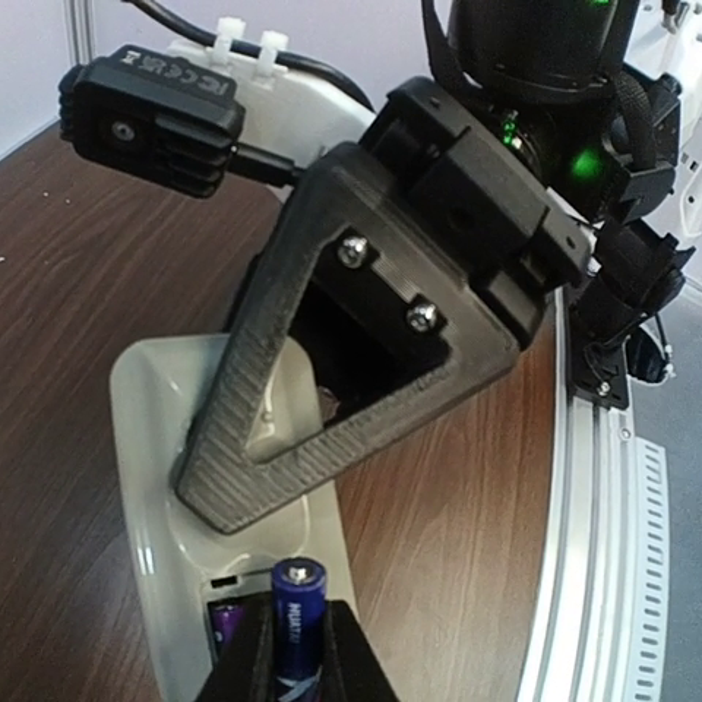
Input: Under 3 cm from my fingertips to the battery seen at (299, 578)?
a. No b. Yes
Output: b
